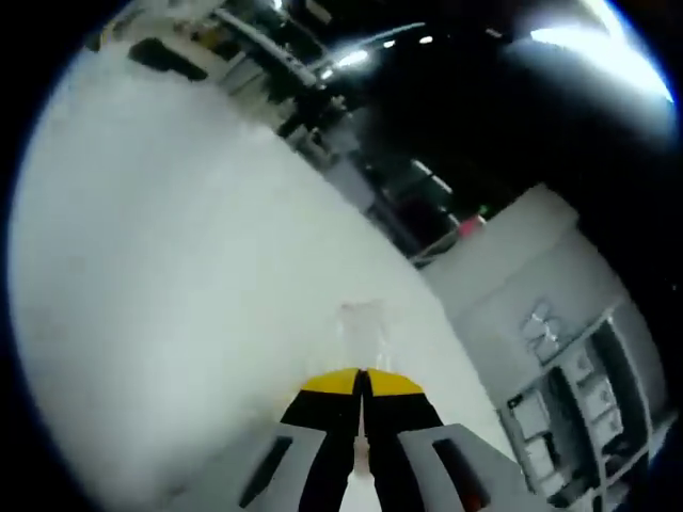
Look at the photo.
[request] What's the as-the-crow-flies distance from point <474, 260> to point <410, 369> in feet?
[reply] 10.1 ft
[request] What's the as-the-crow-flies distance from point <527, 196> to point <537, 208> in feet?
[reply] 0.8 ft
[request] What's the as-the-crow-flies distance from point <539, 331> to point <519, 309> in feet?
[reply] 1.5 ft
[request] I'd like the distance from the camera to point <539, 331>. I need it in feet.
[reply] 7.1 ft
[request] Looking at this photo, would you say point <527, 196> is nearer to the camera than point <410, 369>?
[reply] nope
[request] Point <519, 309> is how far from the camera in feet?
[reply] 7.9 ft
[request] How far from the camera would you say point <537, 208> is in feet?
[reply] 8.0 ft
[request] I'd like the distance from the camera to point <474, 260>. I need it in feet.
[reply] 9.5 ft
